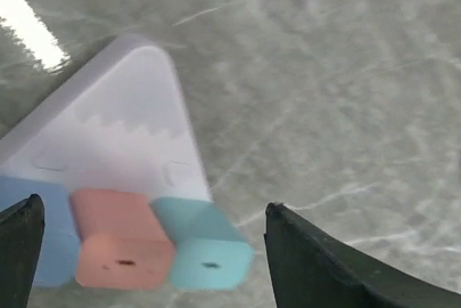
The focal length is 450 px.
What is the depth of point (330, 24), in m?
0.30
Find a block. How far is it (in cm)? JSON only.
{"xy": [214, 257], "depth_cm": 21.0}
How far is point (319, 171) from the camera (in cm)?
32.7
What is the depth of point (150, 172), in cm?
22.9
